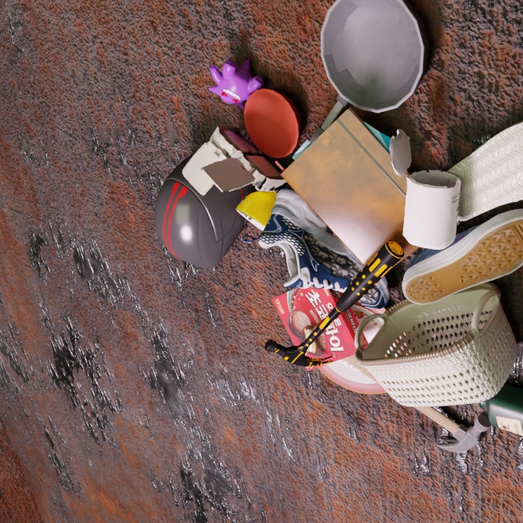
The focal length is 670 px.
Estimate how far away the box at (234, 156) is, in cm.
116.9
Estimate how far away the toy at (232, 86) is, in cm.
116.6
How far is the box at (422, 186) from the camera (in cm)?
96.3
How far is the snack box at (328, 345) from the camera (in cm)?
123.3
